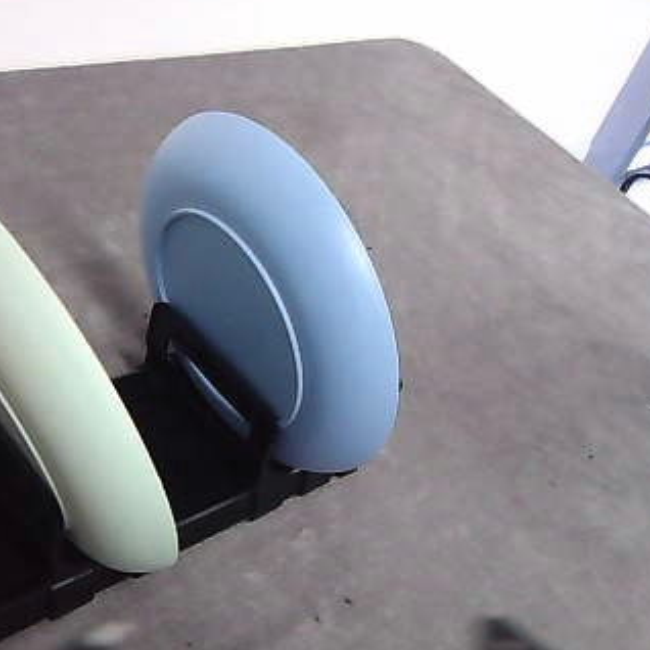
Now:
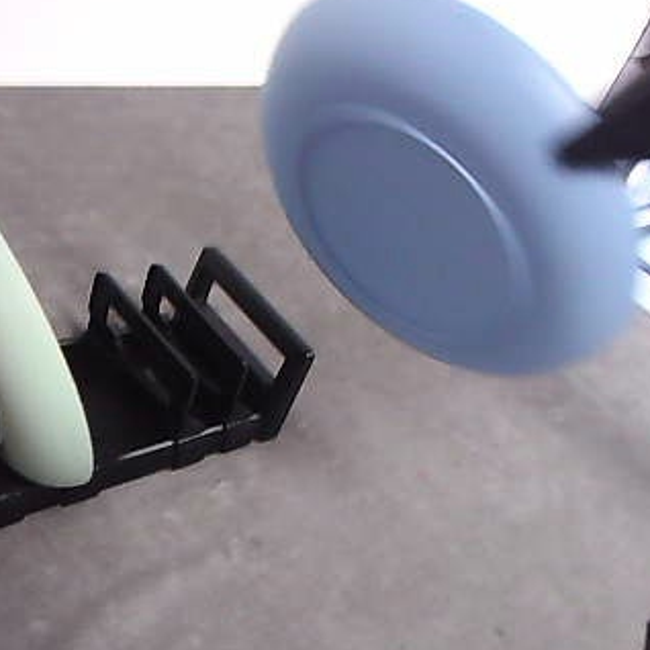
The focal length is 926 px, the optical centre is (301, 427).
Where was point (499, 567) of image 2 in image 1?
[611, 605]
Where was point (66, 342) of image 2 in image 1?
[119, 378]
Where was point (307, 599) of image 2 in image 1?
out of view
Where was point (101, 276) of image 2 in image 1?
[159, 307]
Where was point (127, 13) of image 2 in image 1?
out of view
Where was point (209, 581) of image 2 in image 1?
out of view
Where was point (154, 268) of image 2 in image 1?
hidden
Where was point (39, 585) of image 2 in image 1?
out of view
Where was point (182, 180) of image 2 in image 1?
hidden
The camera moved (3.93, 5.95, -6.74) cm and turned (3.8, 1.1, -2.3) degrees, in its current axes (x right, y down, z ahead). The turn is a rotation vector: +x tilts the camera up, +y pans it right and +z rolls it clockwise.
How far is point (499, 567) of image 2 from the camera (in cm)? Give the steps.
Same point in image 1: (611, 605)
Lens distortion: small
With the camera's turn undone = (611, 605) rotated by (-3.8, -1.1, 2.3) degrees = (587, 680)
Parallax in y = 680 - 567 = 113 px
Pixels from centre = 680 - 427 = 253 px
Depth = (focal length * move down - pixels from centre * move ahead) / parallax = (926 * 5.95 - 253 * (-6.74)) / 113 = (5509.7 - (-1705.22)) / 113 = 7214.92 / 113 = 63.8 cm
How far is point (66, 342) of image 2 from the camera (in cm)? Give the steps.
Same point in image 1: (119, 378)
Lens distortion: small
With the camera's turn undone = (119, 378) rotated by (-3.8, -1.1, 2.3) degrees = (102, 432)
Parallax in y = 432 - 342 = 90 px
Pixels from centre = 432 - 427 = 5 px
Depth = (focal length * move down - pixels from centre * move ahead) / parallax = (926 * 5.95 - 5 * (-6.74)) / 90 = (5509.7 - (-33.7)) / 90 = 5543.4 / 90 = 61.6 cm
